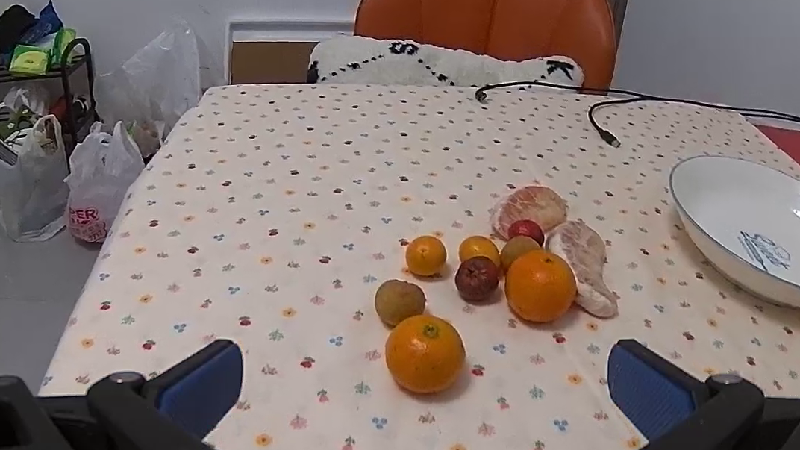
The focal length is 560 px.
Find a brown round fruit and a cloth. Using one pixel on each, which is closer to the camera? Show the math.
Brown round fruit: pixel (477, 278), depth ~ 32.4 cm
Cloth: pixel (348, 59), depth ~ 92.9 cm
Comparison: 32.4 < 92.9
Closer to the camera: brown round fruit
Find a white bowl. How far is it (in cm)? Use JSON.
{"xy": [779, 237], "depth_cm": 42.5}
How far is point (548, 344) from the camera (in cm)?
30.9
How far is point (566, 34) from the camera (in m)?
0.96
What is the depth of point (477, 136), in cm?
54.3
